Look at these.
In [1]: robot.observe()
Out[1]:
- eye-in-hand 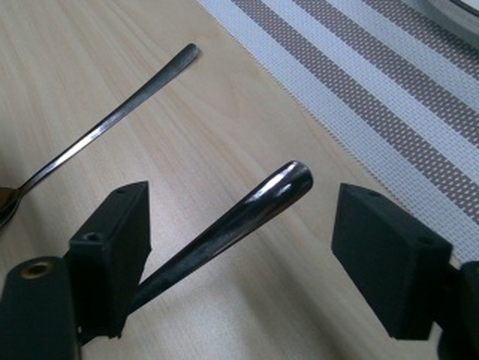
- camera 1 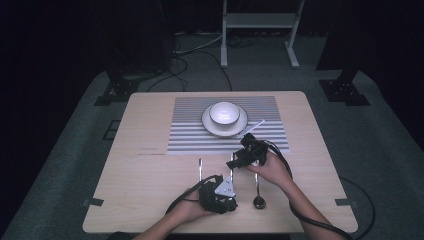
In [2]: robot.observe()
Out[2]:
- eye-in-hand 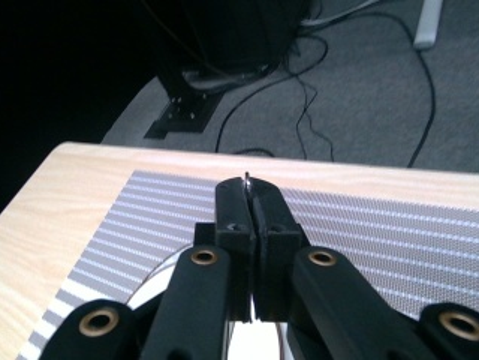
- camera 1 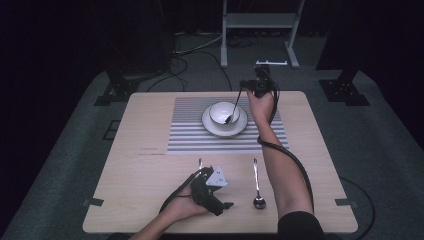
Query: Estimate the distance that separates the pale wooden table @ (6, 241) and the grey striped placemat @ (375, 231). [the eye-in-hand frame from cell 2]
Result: Straight line: 44.6cm.
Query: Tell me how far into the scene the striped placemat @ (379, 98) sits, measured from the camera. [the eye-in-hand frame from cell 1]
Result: That's 15.4cm.
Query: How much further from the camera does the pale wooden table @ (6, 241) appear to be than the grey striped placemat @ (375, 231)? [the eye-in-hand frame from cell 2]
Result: 14.2cm behind.
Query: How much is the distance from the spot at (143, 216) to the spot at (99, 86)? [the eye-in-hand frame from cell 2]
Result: Just about 103.8cm.
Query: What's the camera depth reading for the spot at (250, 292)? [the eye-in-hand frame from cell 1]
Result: Close to 13.9cm.
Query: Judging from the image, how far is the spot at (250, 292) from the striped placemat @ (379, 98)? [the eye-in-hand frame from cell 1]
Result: 10.4cm
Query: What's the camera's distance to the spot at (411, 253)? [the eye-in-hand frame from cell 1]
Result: Close to 6.9cm.
